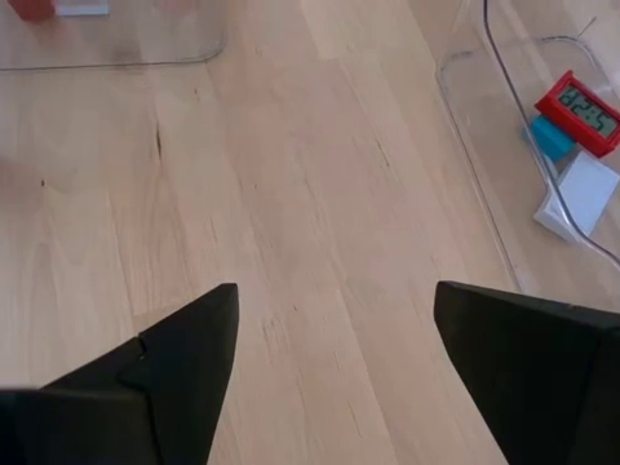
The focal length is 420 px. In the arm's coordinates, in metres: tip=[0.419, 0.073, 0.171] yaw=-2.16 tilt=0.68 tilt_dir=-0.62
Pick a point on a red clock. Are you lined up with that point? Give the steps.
Red clock: at (576, 110)
Spot straight below the gripper: (313, 345)
Gap right in the image ≈ 0.198 m
Gap up in the image ≈ 0.168 m
Image right, in the arm's axes = (cos(yaw), sin(yaw)) = (cos(-2.16), sin(-2.16)) = (-0.556, -0.831)
Image up, in the arm's axes = (-sin(yaw), cos(yaw)) = (0.831, -0.556)
Move = gap right * image right + gap up * image up = 0.198 * (-0.556, -0.831) + 0.168 * (0.831, -0.556) = (0.030, -0.258) m
New position = tip + move = (0.419, 0.073) + (0.030, -0.258) = (0.449, -0.185) m
Distance to move = sqrt(0.030^2 + (-0.258)^2) = 0.260 m
Lined up (within 0.02 m)? 0.260 >= 0.02, so no
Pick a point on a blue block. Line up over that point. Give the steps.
Blue block: at (556, 144)
Spot straight below the gripper: (313, 345)
Gap right in the image ≈ 0.188 m
Gap up in the image ≈ 0.150 m
Image right, in the arm's axes = (cos(yaw), sin(yaw)) = (cos(-2.16), sin(-2.16)) = (-0.556, -0.831)
Image up, in the arm's axes = (-sin(yaw), cos(yaw)) = (0.831, -0.556)
Move = gap right * image right + gap up * image up = 0.188 * (-0.556, -0.831) + 0.150 * (0.831, -0.556) = (0.020, -0.240) m
New position = tip + move = (0.419, 0.073) + (0.020, -0.240) = (0.439, -0.167) m
Distance to move = sqrt(0.020^2 + (-0.240)^2) = 0.241 m
Already lined up (within 0.02 m)? 0.241 >= 0.02, so no
